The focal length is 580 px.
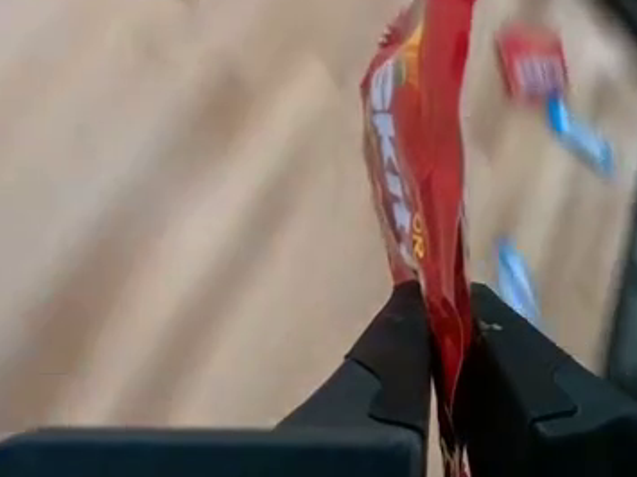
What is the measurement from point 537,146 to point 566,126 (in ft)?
0.149

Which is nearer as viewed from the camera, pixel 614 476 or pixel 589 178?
pixel 614 476

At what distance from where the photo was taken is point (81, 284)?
1.030ft

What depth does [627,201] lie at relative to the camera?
1.870 feet

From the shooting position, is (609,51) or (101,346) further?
(609,51)

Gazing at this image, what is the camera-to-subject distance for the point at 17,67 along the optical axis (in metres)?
0.319

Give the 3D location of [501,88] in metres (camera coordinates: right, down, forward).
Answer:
(0.166, -0.136, 0.508)

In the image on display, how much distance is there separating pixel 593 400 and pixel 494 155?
450 millimetres

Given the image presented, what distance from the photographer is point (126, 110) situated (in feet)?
1.123

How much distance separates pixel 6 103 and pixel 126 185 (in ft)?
0.230

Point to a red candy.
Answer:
(418, 176)

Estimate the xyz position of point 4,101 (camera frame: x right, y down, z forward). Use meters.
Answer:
(-0.159, -0.071, 0.313)

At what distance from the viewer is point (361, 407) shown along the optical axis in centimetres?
6.3

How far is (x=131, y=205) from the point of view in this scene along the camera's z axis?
1.093ft

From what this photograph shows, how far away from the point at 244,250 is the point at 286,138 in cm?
8.2

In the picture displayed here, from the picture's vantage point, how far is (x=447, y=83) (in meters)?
0.092

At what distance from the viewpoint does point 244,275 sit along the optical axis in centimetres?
35.6

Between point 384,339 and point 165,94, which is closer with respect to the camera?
point 384,339
